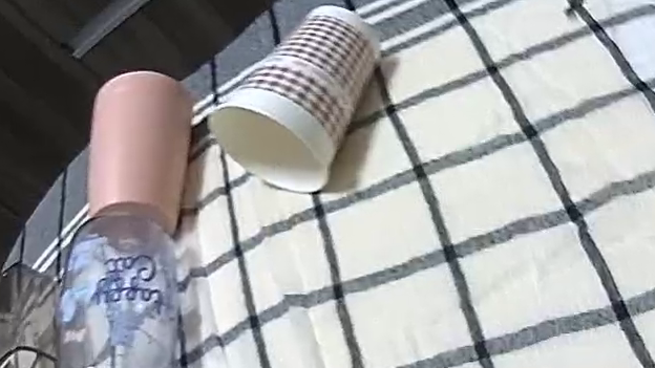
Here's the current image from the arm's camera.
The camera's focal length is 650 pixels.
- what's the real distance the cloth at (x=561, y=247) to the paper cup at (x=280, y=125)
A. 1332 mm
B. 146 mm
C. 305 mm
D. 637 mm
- B
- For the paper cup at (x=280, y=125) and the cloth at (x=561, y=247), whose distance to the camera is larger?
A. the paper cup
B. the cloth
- A
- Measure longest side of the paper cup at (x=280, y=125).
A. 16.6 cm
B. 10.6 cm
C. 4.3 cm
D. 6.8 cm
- B
